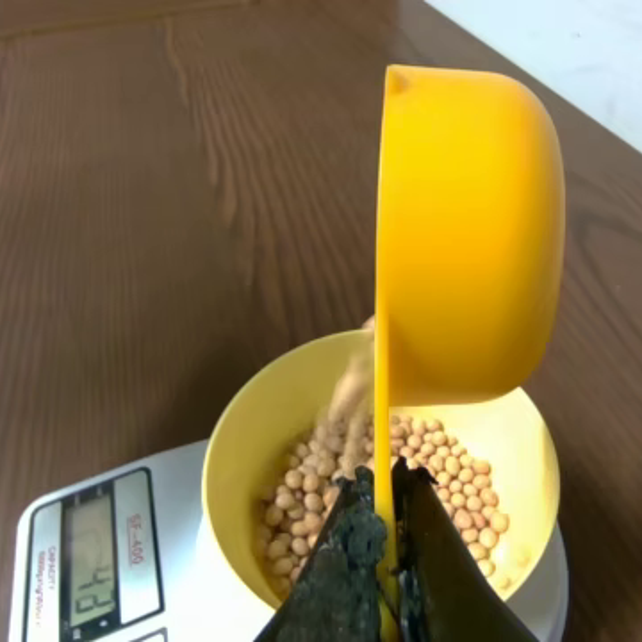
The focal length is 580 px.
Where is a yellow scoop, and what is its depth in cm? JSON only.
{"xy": [471, 172], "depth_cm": 9.3}
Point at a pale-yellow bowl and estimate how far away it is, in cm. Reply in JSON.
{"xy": [500, 427], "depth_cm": 22.1}
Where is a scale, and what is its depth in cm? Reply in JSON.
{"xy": [122, 573], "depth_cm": 23.4}
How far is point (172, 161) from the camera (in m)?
0.502
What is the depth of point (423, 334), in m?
0.097
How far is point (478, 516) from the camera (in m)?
0.219
